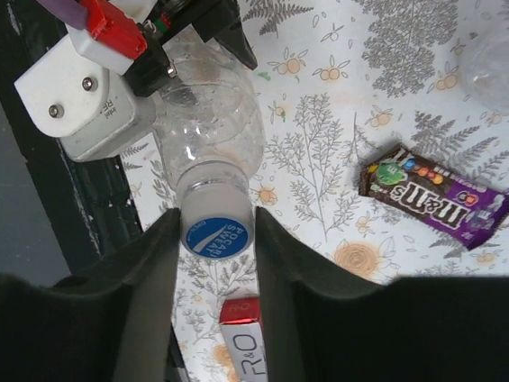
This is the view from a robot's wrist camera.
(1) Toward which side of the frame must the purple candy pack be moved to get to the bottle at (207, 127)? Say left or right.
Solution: left
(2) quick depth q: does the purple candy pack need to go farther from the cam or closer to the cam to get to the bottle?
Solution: closer
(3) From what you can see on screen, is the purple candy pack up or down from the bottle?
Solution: down
